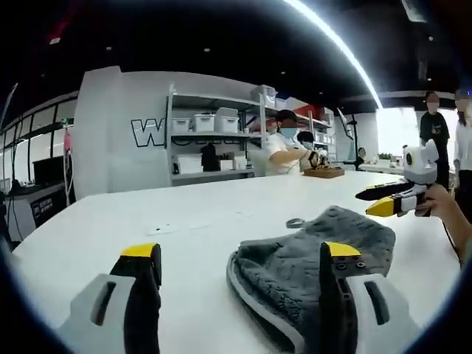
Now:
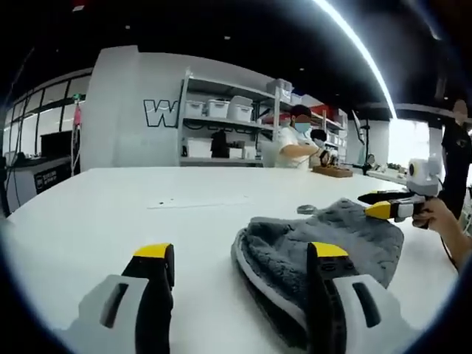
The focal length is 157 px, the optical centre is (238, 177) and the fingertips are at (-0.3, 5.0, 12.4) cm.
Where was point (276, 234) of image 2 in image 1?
[265, 254]
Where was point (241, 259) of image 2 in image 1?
[234, 281]
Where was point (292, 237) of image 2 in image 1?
[281, 255]
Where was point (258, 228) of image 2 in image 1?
[247, 251]
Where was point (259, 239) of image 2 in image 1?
[249, 260]
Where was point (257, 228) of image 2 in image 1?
[246, 252]
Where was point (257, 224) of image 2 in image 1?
[246, 248]
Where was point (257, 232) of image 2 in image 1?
[247, 255]
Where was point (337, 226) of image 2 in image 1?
[326, 236]
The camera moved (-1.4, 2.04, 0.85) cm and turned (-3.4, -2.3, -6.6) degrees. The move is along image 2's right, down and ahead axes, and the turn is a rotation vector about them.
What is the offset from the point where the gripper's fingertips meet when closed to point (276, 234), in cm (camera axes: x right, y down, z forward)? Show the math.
Match in image 1: (265, 254)
Lens distortion: too large to triangulate
Estimated depth ≈ 16.7 cm
Right of the camera ≈ 4.3 cm
Down from the camera ≈ 6.6 cm
From the fingertips = (right, down, depth) − fingertips = (4.3, 6.6, 16.7) − (-0.3, 5.0, 12.4) = (4.6, 1.6, 4.3) cm
Between the fingers? no
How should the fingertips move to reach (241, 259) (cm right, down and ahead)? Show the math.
Match in image 1: (234, 281)
Lens distortion: too large to triangulate
Estimated depth ≈ 13.1 cm
Right of the camera ≈ 0.2 cm
Down from the camera ≈ 7.7 cm
From the fingertips = (right, down, depth) − fingertips = (0.2, 7.7, 13.1) − (-0.3, 5.0, 12.4) = (0.5, 2.7, 0.7) cm
Between the fingers? no
